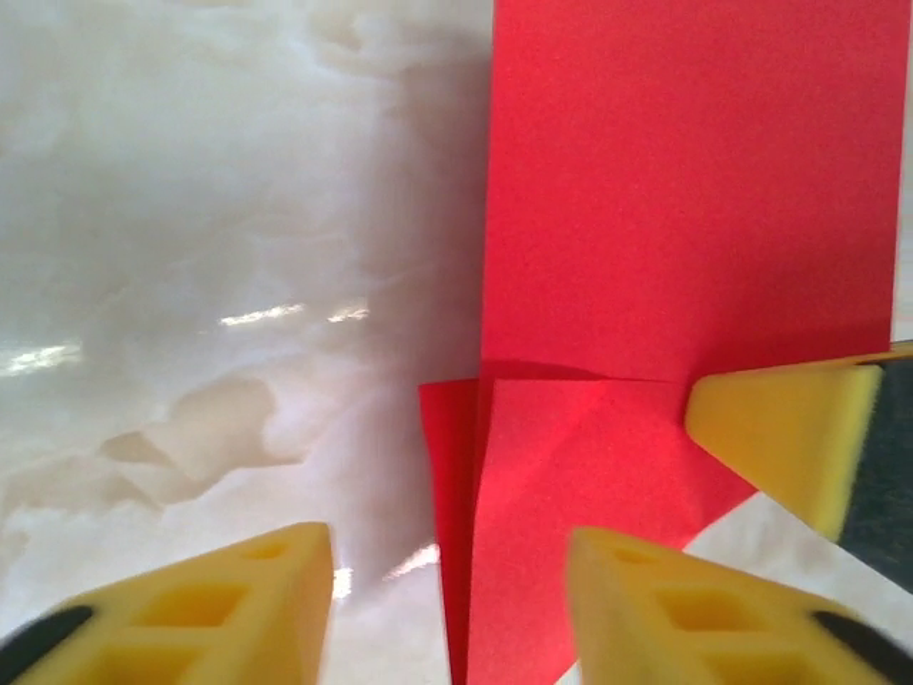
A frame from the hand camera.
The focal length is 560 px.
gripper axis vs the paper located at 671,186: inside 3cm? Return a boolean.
False
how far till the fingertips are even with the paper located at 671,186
About 6.9cm.
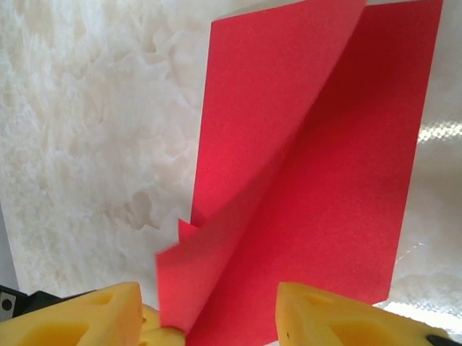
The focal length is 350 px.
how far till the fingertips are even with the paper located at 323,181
About 4.6cm.
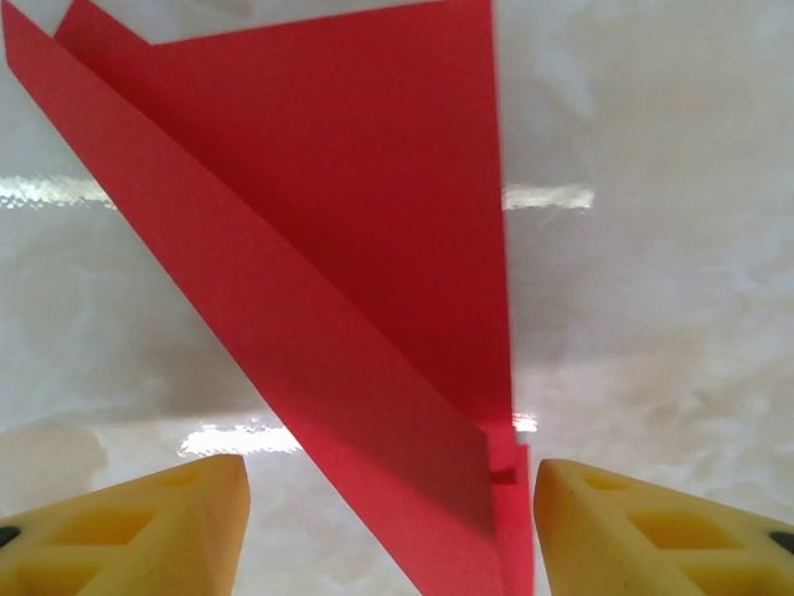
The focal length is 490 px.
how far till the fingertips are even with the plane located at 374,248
About 2.3cm.
